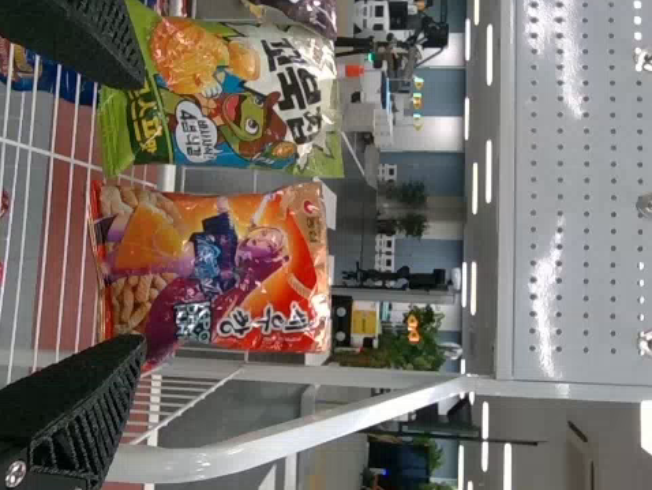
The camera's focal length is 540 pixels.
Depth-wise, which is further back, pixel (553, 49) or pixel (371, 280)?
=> Pixel (371, 280).
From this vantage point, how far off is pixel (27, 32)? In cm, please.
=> Approx. 12.7 centimetres.
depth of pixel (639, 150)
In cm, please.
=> Approx. 48.7 centimetres.
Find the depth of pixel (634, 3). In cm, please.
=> Approx. 49.0 centimetres.
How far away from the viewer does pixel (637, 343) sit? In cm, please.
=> Approx. 48.7 centimetres.
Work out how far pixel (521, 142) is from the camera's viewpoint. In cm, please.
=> Approx. 50.4 centimetres.
